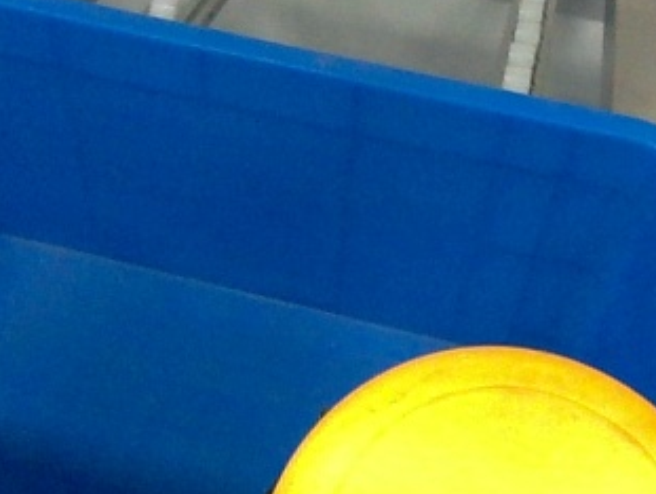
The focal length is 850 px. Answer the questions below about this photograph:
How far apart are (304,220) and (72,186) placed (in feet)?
0.406

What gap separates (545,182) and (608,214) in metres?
0.031

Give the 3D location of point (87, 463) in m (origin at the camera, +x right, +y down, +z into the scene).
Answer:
(-0.112, 0.101, 0.399)

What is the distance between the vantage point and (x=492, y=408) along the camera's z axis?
0.070 m

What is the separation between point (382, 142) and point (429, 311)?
105 millimetres

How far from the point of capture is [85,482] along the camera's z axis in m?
0.393

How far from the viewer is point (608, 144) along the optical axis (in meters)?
0.336

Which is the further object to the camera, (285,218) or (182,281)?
(182,281)

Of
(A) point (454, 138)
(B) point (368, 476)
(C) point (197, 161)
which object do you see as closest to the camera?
(B) point (368, 476)

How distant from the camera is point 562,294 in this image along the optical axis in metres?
0.393

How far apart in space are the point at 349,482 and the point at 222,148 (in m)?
0.333

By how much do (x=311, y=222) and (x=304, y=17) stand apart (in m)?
0.680

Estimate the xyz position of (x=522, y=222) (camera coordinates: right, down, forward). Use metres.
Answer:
(0.087, -0.011, 0.373)

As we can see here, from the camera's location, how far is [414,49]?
1021mm

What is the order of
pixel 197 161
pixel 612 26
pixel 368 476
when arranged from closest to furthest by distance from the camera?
pixel 368 476 → pixel 197 161 → pixel 612 26

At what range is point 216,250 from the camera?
0.444 metres

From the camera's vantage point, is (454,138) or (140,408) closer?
(454,138)

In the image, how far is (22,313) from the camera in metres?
0.450

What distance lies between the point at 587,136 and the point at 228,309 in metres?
0.213

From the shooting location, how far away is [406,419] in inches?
2.79

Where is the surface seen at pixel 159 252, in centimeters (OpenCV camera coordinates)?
(-9.0, 0.3, 45.8)

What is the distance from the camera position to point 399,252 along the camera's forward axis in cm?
40.6

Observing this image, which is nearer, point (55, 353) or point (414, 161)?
point (414, 161)
